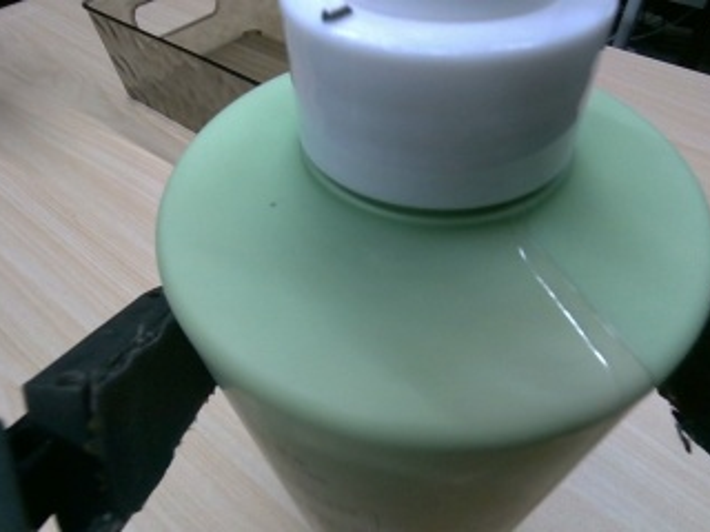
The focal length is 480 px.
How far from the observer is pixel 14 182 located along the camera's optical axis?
0.364 m

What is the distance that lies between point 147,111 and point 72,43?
0.170 m

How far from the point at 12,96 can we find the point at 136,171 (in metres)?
0.177

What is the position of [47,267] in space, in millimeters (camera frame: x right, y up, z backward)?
(-188, -1, -309)

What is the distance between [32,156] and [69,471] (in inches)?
15.65

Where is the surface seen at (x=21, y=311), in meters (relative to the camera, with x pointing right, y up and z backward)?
(-0.190, -0.026, -0.288)

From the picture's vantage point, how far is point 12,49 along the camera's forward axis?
497mm

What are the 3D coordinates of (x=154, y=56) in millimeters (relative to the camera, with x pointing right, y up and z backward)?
(-141, 148, -350)

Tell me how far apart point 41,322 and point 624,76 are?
489 mm

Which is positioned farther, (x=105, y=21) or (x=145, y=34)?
(x=105, y=21)

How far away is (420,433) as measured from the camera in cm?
5.2

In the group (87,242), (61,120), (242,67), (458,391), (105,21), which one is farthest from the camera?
(242,67)

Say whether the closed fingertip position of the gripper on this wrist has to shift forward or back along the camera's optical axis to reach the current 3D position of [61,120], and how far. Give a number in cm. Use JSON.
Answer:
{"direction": "forward", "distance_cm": 30.2}

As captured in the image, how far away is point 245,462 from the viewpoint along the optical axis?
0.738 ft

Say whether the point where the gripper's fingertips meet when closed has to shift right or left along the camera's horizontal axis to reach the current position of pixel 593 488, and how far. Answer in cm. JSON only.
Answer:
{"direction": "right", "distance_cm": 9.0}

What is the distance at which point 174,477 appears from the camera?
22.2cm

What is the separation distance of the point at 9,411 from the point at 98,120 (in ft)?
0.833

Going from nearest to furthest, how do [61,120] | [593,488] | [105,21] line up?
1. [593,488]
2. [105,21]
3. [61,120]

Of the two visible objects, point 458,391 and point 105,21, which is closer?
point 458,391

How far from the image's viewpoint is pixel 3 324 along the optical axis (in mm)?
283

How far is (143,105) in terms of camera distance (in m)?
0.423

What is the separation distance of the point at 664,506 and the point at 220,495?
0.196 meters

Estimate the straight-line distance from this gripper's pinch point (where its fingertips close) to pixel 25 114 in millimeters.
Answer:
448

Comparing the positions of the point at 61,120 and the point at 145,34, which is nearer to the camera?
the point at 145,34

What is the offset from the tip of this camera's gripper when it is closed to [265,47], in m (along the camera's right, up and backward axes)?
(-0.104, 0.221, -0.364)

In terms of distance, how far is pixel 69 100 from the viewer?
17.06 inches

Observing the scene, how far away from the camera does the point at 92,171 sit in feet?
1.204
